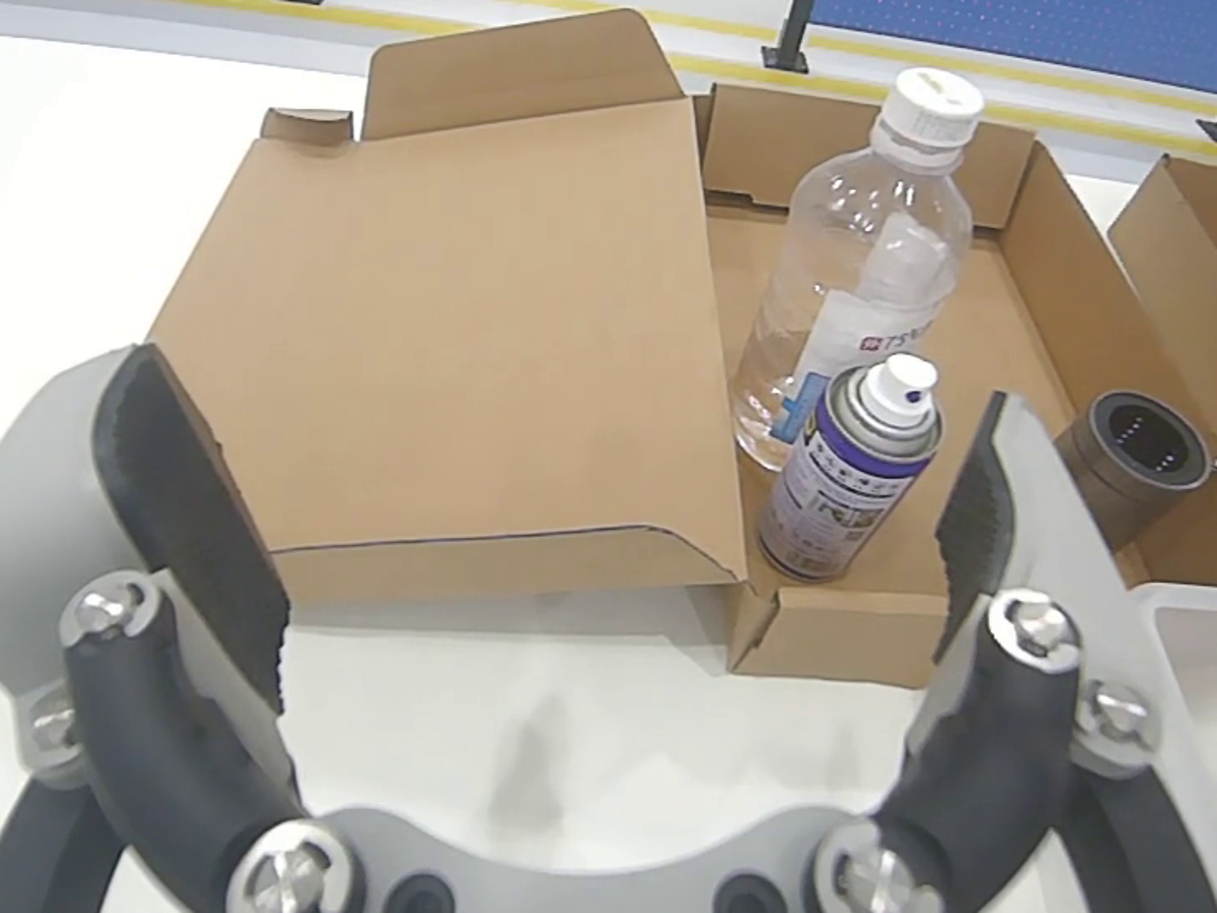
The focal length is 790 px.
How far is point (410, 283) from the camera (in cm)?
38.8
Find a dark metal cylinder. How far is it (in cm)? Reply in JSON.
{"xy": [1143, 441], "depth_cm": 32.4}
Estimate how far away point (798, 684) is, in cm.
30.4
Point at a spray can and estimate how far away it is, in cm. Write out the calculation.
Location: (856, 474)
Opposite edges: (802, 431), (904, 496)
Span in pixels = sqrt((904 - 802)^2 + (496 - 431)^2) = 121 px
True span ≈ 4.1 cm
Depth = focal length * true span / span in pixels = 790 * 4.1 / 121 = 26.8 cm
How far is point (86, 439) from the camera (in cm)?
8.5
